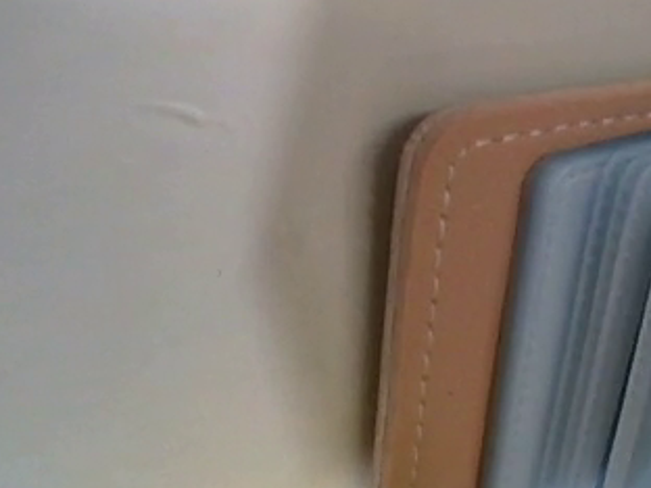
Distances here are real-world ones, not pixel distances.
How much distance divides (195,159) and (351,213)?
0.051 ft

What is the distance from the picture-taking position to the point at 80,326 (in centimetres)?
6.4

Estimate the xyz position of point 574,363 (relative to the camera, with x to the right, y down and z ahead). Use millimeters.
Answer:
(26, 13, 84)

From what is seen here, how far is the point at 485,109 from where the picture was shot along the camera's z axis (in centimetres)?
7.0

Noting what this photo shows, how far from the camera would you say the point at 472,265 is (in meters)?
0.076

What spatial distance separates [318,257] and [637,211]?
3.2 centimetres

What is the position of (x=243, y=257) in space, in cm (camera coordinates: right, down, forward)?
(-0.7, 0.1, 6.9)

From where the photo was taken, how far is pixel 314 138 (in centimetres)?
6.7

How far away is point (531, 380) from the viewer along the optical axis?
0.082m

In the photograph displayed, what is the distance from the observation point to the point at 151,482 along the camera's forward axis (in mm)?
74

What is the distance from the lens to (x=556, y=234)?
0.075 metres

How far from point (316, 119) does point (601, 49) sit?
3.1cm

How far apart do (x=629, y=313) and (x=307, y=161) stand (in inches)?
1.57

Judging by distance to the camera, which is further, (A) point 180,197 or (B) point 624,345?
(B) point 624,345

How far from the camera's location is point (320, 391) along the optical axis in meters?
0.080

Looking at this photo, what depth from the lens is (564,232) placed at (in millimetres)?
76

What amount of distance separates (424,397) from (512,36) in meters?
0.035

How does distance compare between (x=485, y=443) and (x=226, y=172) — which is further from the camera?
(x=485, y=443)

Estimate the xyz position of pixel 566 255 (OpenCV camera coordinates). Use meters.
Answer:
(0.023, 0.001, 0.077)
